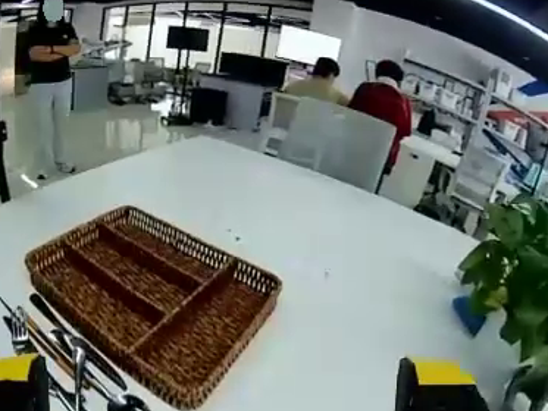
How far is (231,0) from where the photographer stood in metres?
5.289

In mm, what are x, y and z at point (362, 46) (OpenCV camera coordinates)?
(1747, -2948, 5092)

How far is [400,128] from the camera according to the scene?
213.6 centimetres

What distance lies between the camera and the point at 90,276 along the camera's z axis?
427 mm

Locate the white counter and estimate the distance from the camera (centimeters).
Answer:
(318,322), 49.2 centimeters

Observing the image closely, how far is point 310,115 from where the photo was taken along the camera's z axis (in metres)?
1.317

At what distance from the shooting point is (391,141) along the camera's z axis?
1171mm

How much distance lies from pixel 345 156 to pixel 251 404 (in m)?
1.079

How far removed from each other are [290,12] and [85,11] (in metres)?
4.367

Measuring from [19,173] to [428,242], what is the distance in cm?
324.3

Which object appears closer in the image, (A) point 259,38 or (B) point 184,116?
(B) point 184,116

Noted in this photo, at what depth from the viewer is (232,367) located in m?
0.375

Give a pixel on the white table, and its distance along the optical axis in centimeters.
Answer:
(348, 307), 54.3 centimeters

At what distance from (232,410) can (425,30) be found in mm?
5962

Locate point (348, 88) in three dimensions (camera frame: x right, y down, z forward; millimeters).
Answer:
(1472, -2189, 5466)

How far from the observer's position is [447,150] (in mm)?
3353

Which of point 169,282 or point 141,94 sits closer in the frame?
point 169,282

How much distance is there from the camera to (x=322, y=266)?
0.639 m

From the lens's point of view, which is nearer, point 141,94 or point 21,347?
point 21,347
